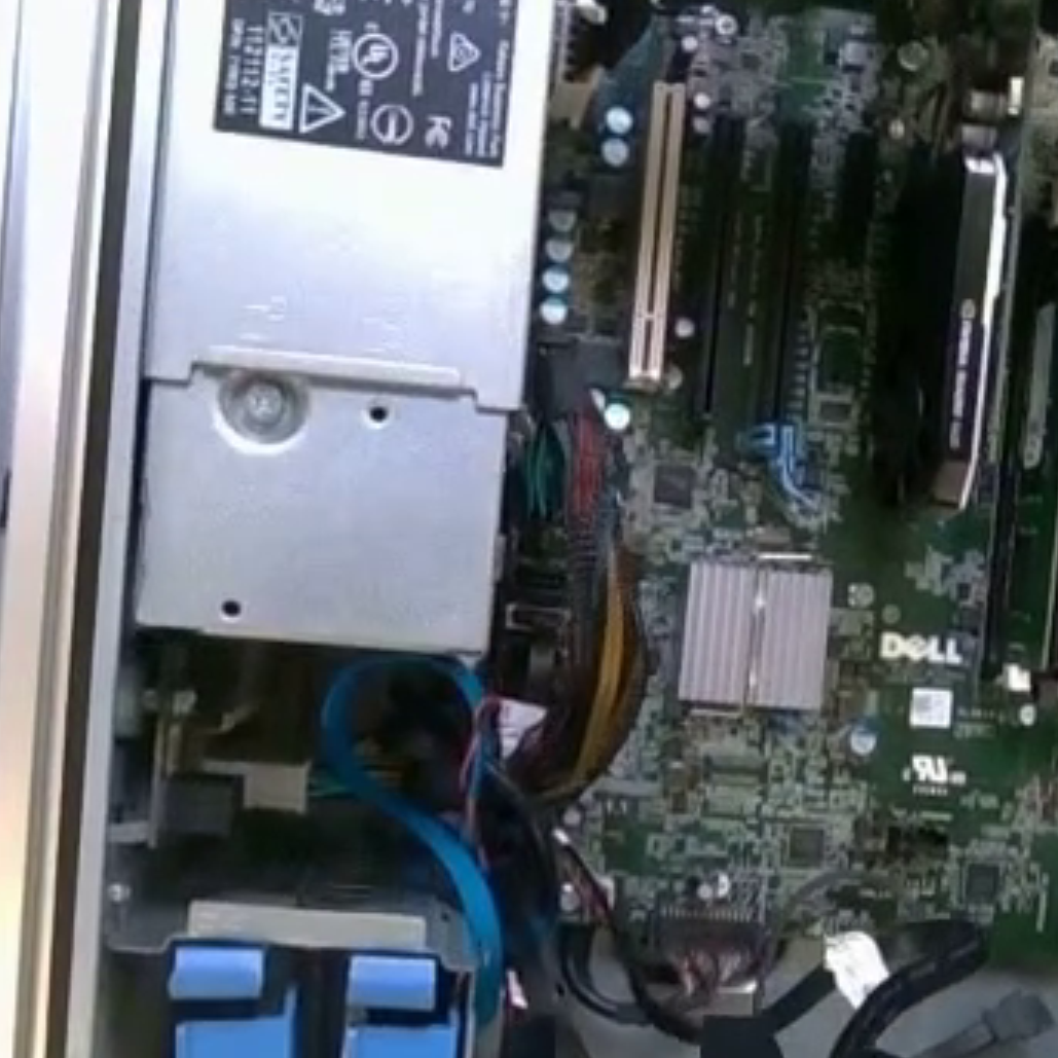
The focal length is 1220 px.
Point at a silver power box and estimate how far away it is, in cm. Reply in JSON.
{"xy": [331, 461], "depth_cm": 21.4}
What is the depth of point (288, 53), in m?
0.21
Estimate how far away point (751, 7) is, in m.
0.35
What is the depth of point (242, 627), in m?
0.21
